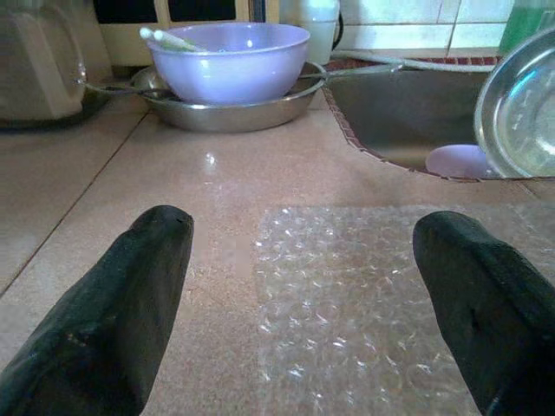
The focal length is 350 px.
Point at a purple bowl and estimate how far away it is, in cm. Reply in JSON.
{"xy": [258, 67], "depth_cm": 27.2}
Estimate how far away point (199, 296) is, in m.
0.158
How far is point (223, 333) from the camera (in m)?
0.142
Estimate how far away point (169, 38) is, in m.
0.243
